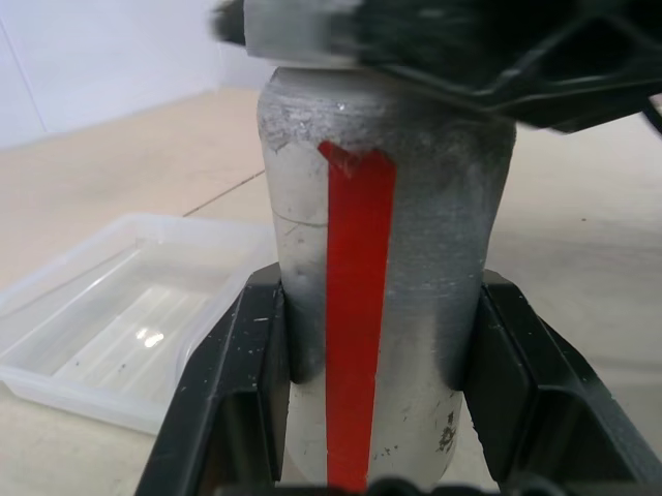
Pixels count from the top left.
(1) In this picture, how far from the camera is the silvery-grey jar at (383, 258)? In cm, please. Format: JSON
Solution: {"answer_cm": 6.4}
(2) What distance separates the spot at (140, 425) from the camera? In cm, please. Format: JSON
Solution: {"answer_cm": 16.4}
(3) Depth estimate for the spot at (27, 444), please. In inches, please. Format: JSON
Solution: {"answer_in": 6.4}
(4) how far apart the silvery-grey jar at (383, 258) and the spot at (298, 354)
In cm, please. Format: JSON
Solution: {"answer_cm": 3.1}
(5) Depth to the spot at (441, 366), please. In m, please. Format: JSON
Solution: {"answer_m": 0.078}
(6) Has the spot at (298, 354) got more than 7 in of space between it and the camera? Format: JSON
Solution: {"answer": false}
